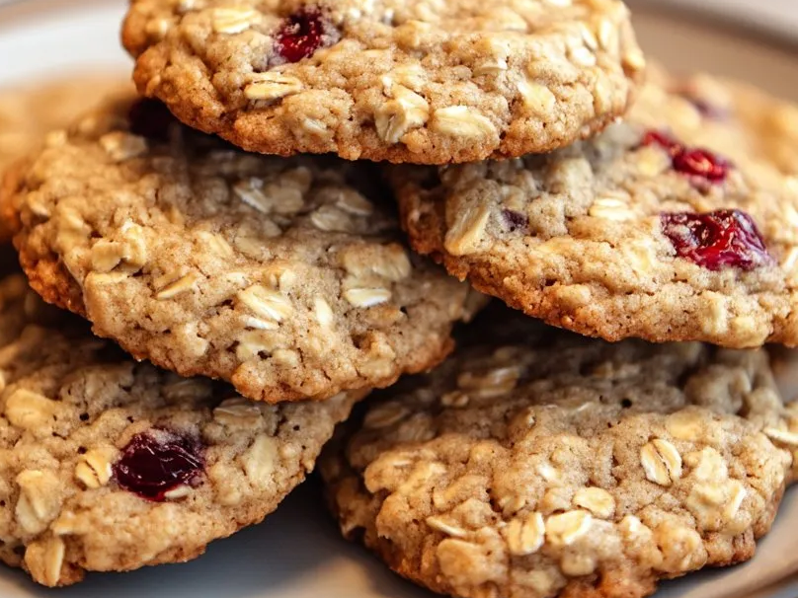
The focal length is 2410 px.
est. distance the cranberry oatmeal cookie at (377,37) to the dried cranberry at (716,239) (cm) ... 5.5
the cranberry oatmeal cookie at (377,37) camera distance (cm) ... 33.4
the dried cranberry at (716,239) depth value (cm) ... 33.5
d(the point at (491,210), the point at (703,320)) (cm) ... 3.3
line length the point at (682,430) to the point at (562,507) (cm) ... 2.1
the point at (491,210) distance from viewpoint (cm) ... 33.1
